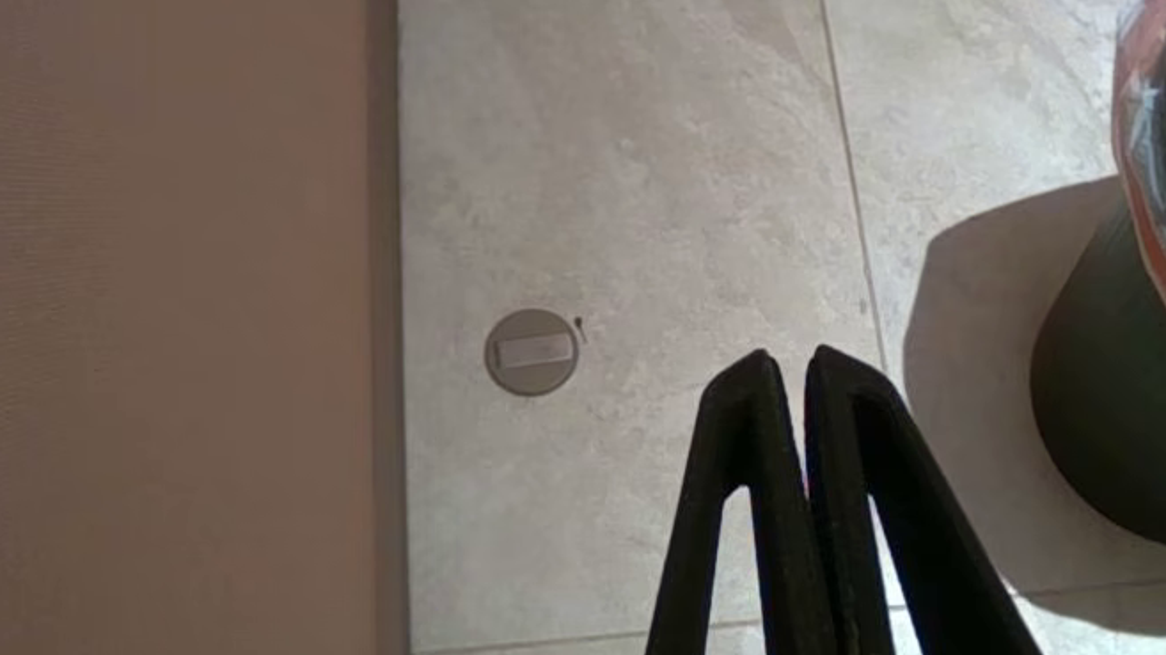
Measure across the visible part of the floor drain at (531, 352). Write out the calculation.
Physical size ≈ 5.7 cm
Edge pixels: (487, 352), (577, 352)
Size in the image = 577 - 487 = 90 px
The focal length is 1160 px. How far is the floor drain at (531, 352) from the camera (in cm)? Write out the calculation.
Distance from the camera = focal length · physical size / size in the image = 1160 · 5.7 / 90 = 73.5 cm
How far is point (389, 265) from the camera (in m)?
0.71
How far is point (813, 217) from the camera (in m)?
0.78
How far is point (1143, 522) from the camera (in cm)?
67.9
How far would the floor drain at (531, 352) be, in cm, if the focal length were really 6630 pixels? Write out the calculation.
Distance from the camera = focal length · physical size / size in the image = 6630 · 5.7 / 90 = 419.9 cm
